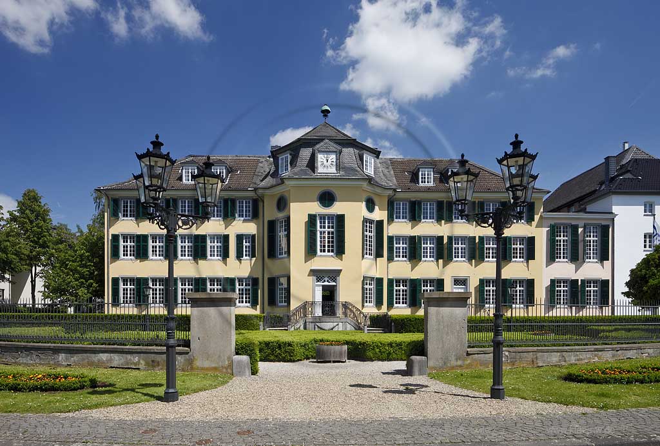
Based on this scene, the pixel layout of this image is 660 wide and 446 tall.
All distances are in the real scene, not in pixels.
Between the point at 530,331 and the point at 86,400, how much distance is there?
11832 mm

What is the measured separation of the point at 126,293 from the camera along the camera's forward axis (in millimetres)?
33438

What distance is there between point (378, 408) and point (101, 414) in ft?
16.4

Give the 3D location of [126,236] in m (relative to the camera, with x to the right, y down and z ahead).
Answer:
(-12.95, 0.86, 33.59)

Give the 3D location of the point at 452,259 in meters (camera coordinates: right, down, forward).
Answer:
(7.88, 2.33, 34.12)

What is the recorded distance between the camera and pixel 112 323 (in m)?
15.2

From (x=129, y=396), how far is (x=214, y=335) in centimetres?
318

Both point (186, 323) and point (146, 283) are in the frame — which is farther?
point (146, 283)

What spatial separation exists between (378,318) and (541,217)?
14.2m

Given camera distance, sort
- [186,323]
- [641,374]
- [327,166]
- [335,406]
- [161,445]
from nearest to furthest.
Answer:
[161,445] → [335,406] → [641,374] → [186,323] → [327,166]

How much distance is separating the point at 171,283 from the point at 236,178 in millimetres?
24172

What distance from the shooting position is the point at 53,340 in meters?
15.6

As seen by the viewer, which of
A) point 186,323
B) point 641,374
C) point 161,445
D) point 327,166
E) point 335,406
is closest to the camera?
point 161,445

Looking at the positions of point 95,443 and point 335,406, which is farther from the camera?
point 335,406

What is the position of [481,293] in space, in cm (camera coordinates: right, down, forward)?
(974, 451, 3397)

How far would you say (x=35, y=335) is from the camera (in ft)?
52.4

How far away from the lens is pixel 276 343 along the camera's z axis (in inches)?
690

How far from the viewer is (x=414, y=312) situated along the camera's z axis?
33656 mm

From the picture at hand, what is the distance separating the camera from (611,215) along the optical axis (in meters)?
35.6

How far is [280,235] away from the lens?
106ft

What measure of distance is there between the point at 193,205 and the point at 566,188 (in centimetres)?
3378

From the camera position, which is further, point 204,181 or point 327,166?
point 327,166

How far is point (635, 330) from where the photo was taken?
1716 centimetres
